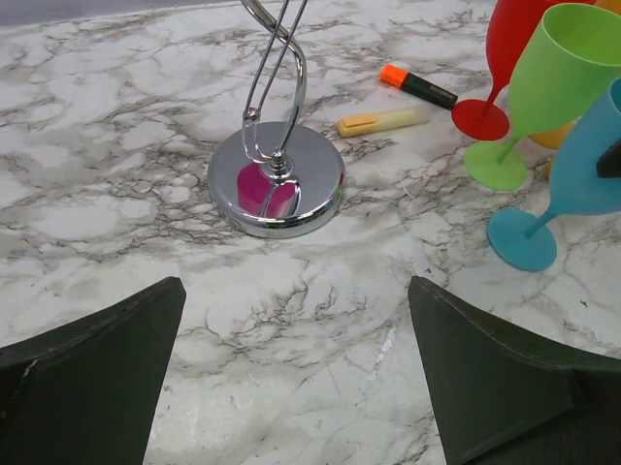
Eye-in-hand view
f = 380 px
**Between point 576,19 and point 285,96, which is further from where the shot was taken? Tell me briefly.**
Point 285,96 is deeper.

**Can you tell how far point 187,76 is from the camera? Tell me briefly.**
Close to 494mm.

**depth from camera for point 518,18
Tell me briefly.**
Looks like 353mm.

**which one is more distant point 344,326 or point 27,167
Tell me briefly.**
Point 27,167, it's more distant.

